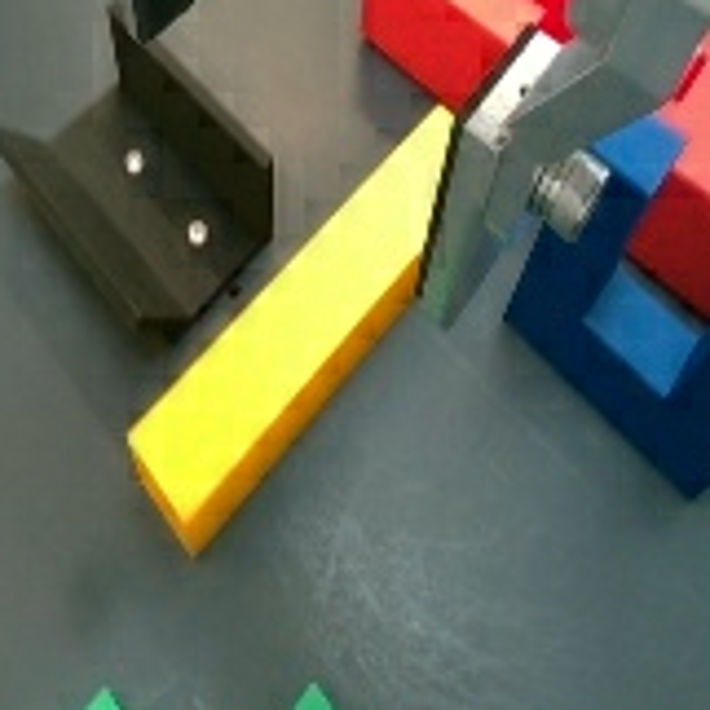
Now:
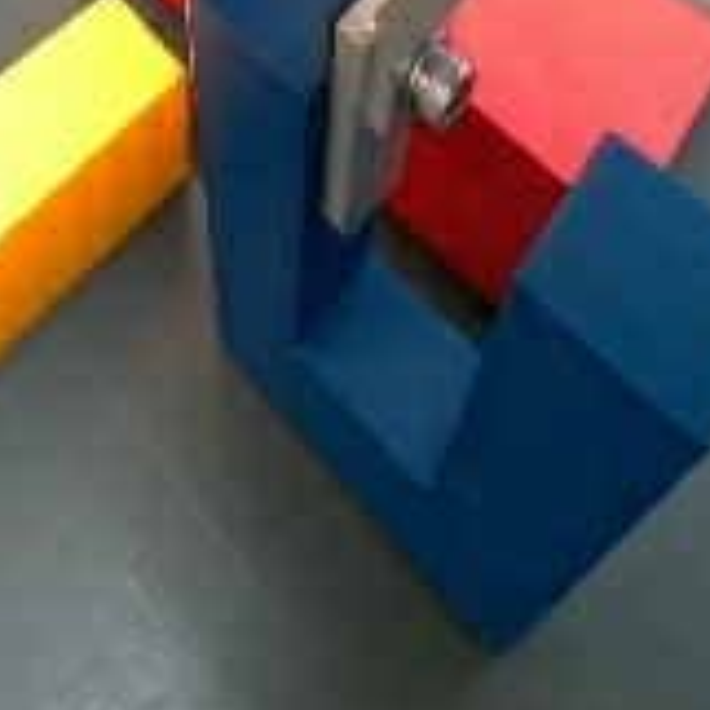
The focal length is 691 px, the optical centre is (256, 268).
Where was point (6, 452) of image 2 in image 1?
[400, 389]
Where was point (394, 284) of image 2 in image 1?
[637, 286]
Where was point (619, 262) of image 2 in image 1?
out of view
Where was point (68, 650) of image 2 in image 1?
[462, 498]
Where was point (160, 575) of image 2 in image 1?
[507, 457]
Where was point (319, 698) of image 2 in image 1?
[611, 523]
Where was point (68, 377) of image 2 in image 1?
[428, 345]
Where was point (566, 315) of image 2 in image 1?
out of view
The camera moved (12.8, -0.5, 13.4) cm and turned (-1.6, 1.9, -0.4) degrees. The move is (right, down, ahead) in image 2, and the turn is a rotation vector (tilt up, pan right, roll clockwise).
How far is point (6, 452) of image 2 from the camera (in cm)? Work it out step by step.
Match in image 1: (400, 389)
Lens distortion: small, but non-square pixels can throw off triangulation
Depth ≈ 19.5 cm
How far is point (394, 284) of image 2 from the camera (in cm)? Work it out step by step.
Match in image 1: (637, 286)
Lens distortion: small
Without the rotation = (637, 286) rotated by (1.6, -1.9, 0.4) degrees = (607, 269)
Disparity in x = 607 − 394 = 213 px
Pixels from centre = 607 − 256 = 351 px
Depth = (focal length × move right − pixels from centre × move ahead) ÷ disparity = (691 × 12.8 − 351 × 13.4) ÷ 213 = (8844.8 − 4703.4) ÷ 213 = 4141.4 ÷ 213 = 19.4 cm
